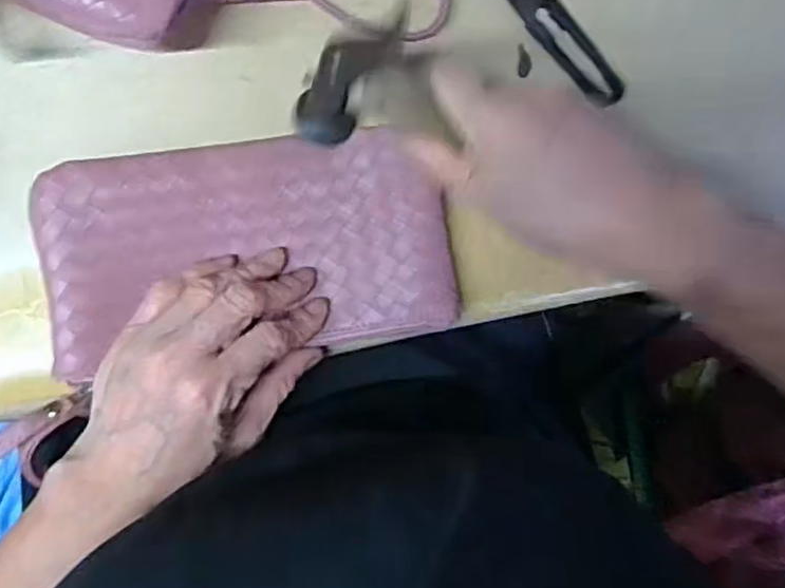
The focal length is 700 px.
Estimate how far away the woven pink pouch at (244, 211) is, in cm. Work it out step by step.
Edge pixels: (42, 278), (443, 216)
Physical span: about 21.1 cm
Span in pixels = sqrt((443 - 42)^2 + (278 - 216)^2) = 406 px
Distance from the camera = focal length * physical span / span in pixels = 700 * 21.1 / 406 = 36.4 cm
